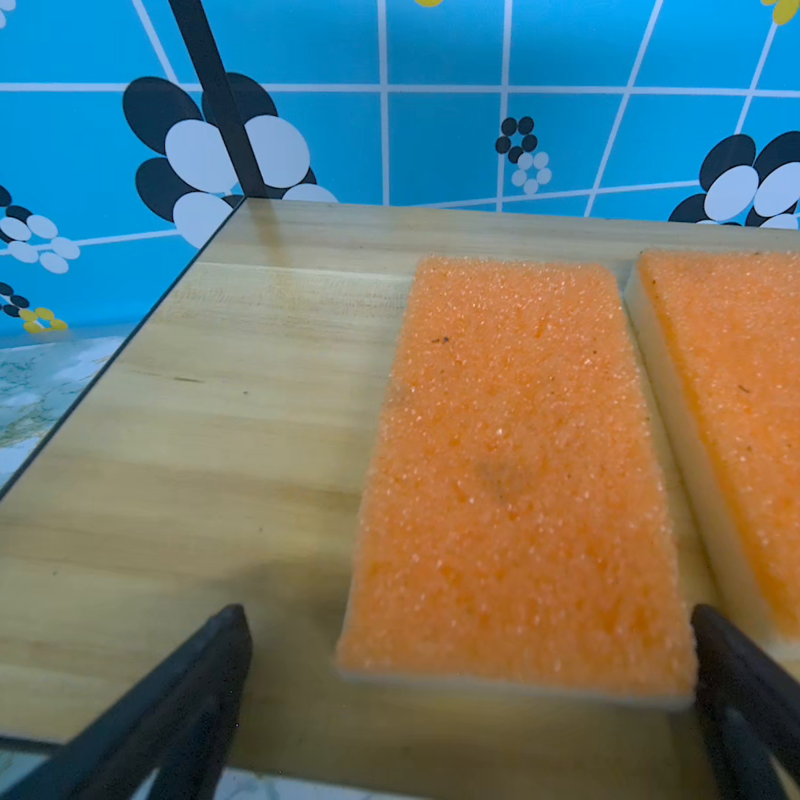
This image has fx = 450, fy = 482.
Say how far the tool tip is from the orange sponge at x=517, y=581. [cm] 1.7 cm
